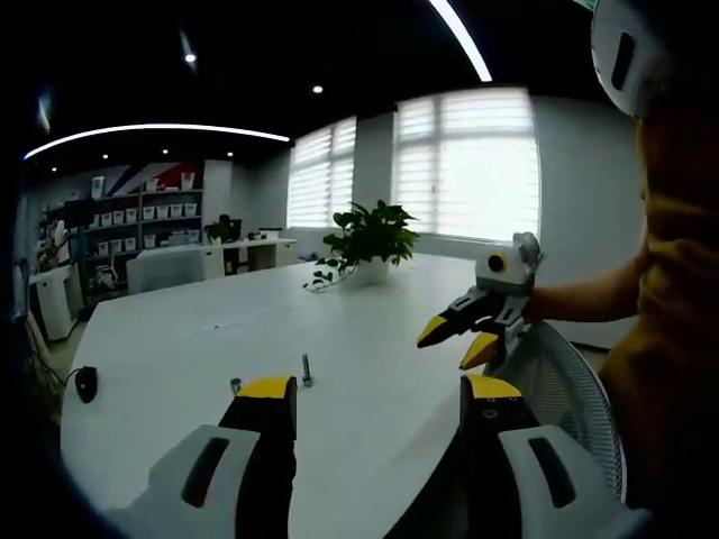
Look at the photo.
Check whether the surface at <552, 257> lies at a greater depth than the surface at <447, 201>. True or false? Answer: False
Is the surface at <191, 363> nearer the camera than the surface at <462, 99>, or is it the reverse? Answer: surface at <191, 363>
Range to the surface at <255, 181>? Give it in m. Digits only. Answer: 4.84
